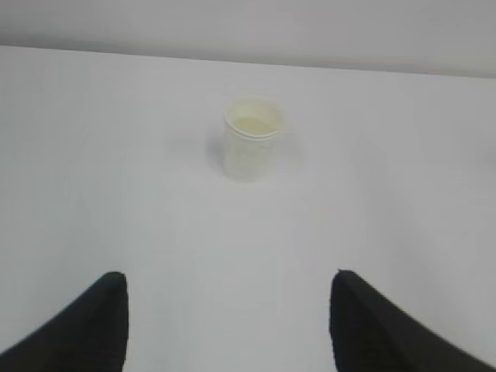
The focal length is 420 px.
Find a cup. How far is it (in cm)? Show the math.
Position in the image: (253, 119)
Opposite edges: (252, 180), (254, 98)
Apparent size = √((254 - 252)² + (180 - 98)²) = 82 px
Real size ≈ 9.9 cm
Distance from the camera = focal length × real size / apparent size = 420 × 9.9 / 82 = 50.7 cm
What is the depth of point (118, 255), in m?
0.434
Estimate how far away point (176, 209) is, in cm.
48.2
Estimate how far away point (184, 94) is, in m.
0.631
